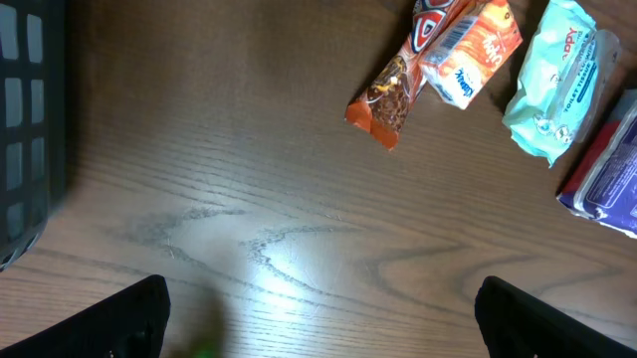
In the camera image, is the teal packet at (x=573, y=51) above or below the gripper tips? Above.
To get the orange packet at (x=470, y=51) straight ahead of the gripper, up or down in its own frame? Up.
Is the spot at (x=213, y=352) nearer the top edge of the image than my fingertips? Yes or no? No.
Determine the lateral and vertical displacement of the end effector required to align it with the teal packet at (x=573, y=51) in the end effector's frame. 0.200 m right, 0.052 m up.
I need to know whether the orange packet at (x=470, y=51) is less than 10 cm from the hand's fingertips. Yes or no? No.
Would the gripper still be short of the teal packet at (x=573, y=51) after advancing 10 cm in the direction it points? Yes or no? Yes.
